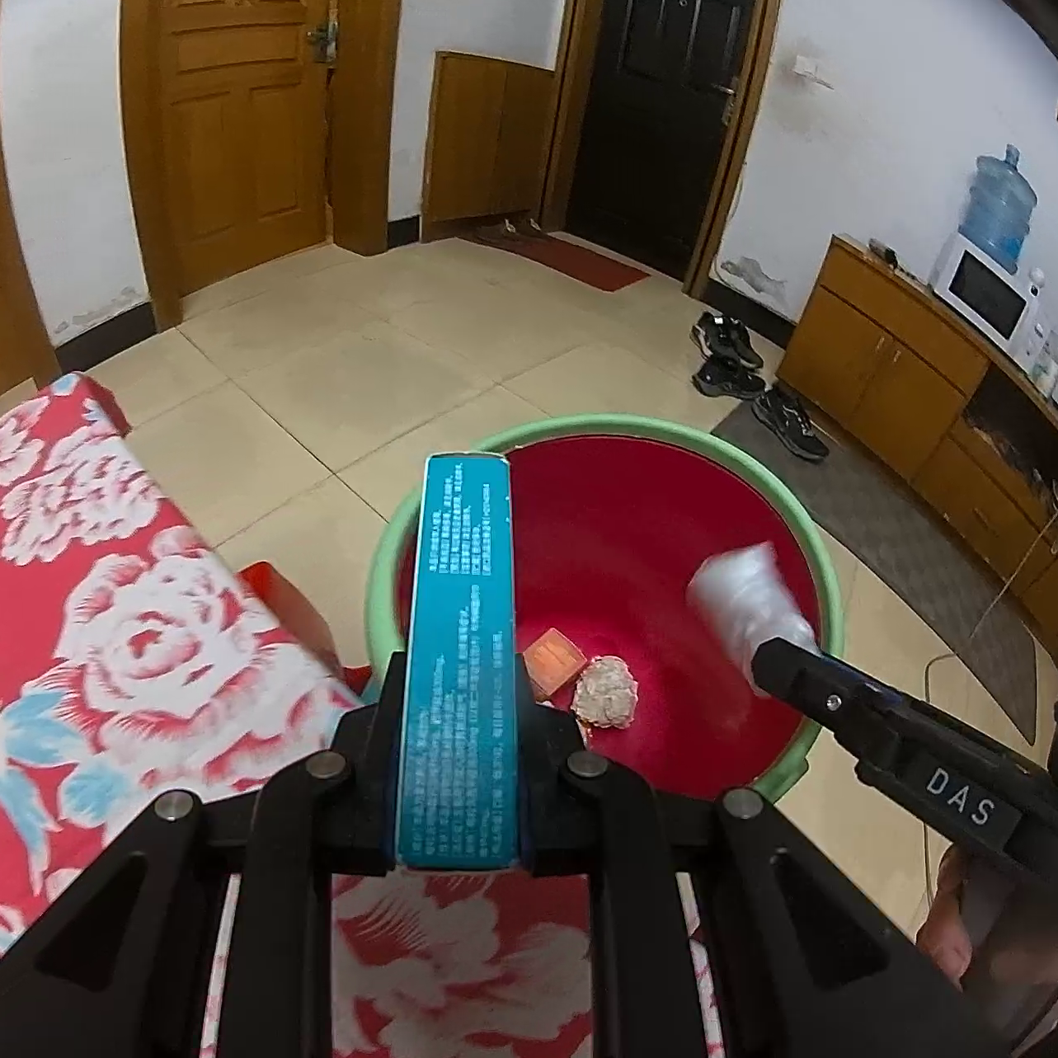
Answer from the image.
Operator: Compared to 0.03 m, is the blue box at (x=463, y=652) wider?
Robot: Nope
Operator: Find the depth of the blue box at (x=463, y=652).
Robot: 3.5 in
